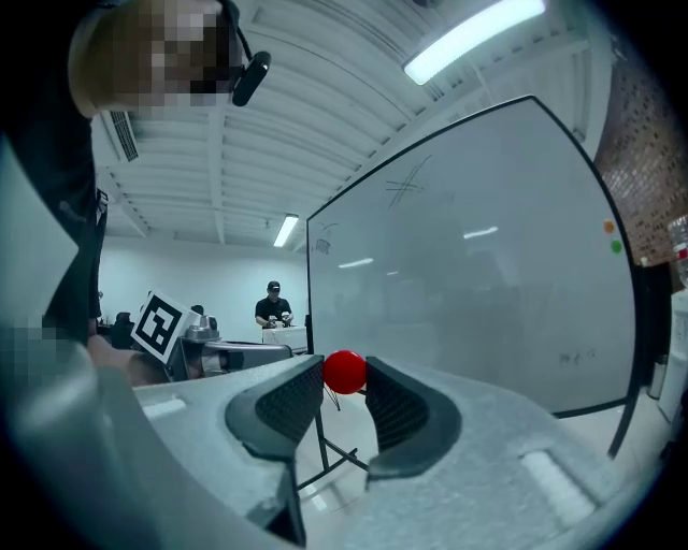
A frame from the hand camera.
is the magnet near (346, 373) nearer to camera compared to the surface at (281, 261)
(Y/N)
Y.

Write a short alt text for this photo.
Fisheye view of a gripper pinching a red round object near a whiteboard in a bright room.

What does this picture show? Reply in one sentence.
A gripper holds a small round red object between its dark jaws in front of a large whiteboard, with people in the room around it.

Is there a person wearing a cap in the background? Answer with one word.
Yes

